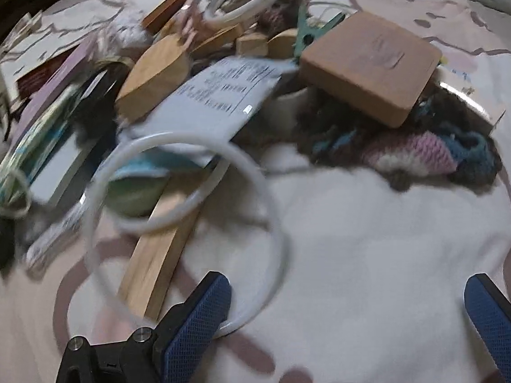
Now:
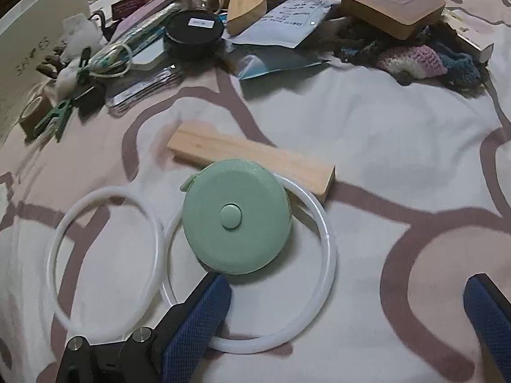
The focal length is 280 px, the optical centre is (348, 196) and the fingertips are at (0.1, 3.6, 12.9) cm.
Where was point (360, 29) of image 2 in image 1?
[330, 109]
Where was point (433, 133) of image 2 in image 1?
[449, 270]
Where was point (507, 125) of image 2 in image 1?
out of view
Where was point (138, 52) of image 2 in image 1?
[36, 174]
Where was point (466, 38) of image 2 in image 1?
[473, 105]
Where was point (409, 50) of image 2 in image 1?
[407, 141]
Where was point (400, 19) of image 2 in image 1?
[392, 97]
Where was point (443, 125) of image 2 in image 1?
[460, 254]
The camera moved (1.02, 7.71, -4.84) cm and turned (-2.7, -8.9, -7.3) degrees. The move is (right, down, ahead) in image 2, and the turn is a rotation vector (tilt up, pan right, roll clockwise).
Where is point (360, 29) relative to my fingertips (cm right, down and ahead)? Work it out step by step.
Match in image 1: (330, 109)
Lens distortion: too large to triangulate
Depth by eye: about 18.7 cm
Right of the camera: about 0.9 cm
Down from the camera: about -12.8 cm
From the fingertips = (right, down, depth) - fingertips = (0.9, -12.8, 18.7) - (0.1, 3.6, 12.9) = (0.8, -16.4, 5.8) cm
Between the fingers? no
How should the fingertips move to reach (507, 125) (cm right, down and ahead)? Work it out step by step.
Match in image 1: out of view, so can't triangulate
Depth by eye: about 17.9 cm
Right of the camera: about 11.8 cm
Down from the camera: about -5.2 cm
From the fingertips = (right, down, depth) - fingertips = (11.8, -5.2, 17.9) - (0.1, 3.6, 12.9) = (11.7, -8.8, 5.0) cm
Between the fingers? no
